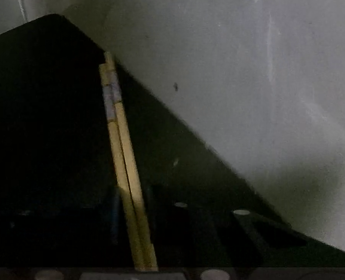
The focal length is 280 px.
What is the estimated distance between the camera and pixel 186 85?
163 mm

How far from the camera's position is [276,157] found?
12.9cm

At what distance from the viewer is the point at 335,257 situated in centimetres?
7.0

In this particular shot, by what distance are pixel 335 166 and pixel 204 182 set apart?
3.68 inches

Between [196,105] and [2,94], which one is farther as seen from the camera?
[2,94]

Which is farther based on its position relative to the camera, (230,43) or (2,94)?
(2,94)

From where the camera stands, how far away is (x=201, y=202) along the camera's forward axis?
17.4 centimetres

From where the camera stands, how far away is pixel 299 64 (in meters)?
0.092

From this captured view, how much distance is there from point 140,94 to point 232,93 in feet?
0.321

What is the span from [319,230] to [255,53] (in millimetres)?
92

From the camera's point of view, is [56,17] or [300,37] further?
[56,17]

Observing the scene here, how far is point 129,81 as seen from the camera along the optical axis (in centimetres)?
22.0

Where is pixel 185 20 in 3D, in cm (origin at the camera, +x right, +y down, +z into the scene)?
(0.8, -5.8, 13.1)

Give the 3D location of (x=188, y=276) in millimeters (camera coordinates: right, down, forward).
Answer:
(5, 31, 60)

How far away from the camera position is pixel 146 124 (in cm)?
20.1

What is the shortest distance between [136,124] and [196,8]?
102mm

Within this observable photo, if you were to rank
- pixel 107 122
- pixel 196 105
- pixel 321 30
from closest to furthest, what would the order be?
pixel 321 30
pixel 196 105
pixel 107 122

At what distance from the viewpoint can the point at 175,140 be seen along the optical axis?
0.644 feet

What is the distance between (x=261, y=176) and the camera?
147 millimetres

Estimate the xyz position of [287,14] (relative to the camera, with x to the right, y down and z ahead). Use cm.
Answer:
(4.1, -4.2, 8.5)

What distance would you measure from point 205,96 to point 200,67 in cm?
1.8

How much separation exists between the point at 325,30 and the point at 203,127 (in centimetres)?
10.4

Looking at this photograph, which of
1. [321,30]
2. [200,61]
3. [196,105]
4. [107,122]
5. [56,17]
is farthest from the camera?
[56,17]
